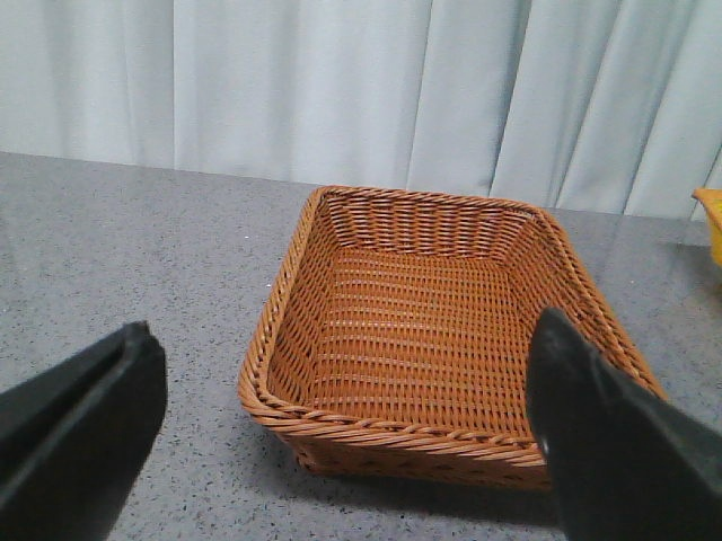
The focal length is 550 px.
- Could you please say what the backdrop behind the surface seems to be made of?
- Pale, draped fabric
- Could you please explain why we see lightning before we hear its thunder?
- Light travels through air much faster than sound does.
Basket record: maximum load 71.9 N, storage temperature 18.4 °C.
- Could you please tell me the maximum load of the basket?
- 71.9 N
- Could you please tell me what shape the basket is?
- The basket is roughly rectangular with rounded corners.
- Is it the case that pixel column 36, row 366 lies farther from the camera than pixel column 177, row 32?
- no
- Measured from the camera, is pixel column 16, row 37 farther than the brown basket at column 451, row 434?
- yes
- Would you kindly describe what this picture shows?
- An empty brown basket sits on a speckled grey surface in front of a pale curtain-like backdrop, with dark gripper fingers at the lower edges and part of a yellow object at the right.
